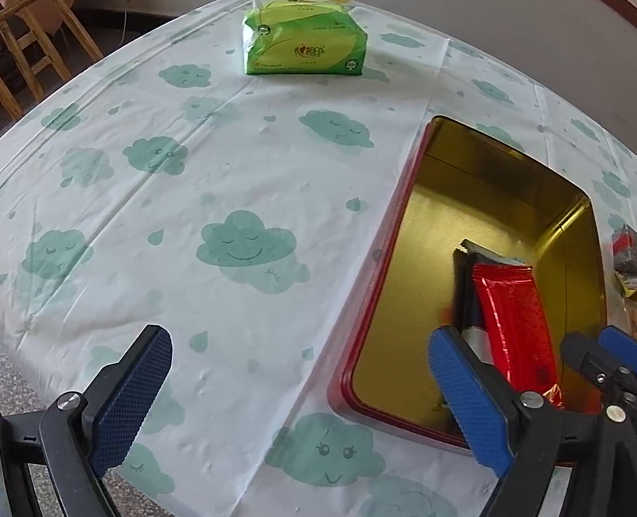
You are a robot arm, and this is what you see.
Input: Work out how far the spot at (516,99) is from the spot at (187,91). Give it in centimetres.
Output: 44.7
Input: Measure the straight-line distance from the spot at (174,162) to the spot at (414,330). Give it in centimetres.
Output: 22.8
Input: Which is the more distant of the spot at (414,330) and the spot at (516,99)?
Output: spot at (516,99)
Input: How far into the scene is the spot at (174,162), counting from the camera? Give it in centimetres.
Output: 26.0
